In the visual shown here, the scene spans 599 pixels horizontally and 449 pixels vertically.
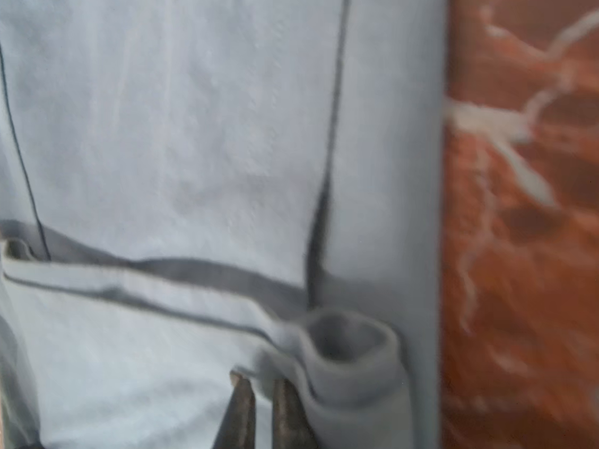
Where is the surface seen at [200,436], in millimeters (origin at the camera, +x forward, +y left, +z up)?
(120, 33, -64)

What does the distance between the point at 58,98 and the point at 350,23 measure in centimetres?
11.8

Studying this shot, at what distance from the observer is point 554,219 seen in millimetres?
73

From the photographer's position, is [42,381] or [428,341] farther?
[42,381]

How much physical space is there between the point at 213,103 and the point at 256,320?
0.058 metres

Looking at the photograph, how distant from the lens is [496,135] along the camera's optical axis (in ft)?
0.244

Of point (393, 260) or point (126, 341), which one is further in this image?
point (126, 341)

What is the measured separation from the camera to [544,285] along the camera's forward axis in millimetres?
75

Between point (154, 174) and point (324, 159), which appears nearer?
point (324, 159)

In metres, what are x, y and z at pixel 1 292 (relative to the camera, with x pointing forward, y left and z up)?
(0.163, 0.145, -0.031)

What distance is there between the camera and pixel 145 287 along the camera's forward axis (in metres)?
0.117

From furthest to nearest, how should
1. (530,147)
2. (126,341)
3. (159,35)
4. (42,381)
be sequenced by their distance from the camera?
(42,381) → (126,341) → (159,35) → (530,147)

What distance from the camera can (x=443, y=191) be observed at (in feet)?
0.265

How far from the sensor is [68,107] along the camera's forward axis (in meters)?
0.126

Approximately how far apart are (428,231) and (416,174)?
12mm

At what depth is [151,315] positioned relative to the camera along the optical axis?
0.378 feet

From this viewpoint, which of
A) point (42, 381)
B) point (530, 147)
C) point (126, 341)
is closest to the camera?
point (530, 147)

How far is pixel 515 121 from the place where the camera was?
73 millimetres

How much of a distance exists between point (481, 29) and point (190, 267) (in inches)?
3.66

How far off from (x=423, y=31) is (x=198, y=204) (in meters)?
0.070

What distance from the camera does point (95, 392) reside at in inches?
5.41

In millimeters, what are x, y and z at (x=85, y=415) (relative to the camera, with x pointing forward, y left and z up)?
(145, 89, -73)
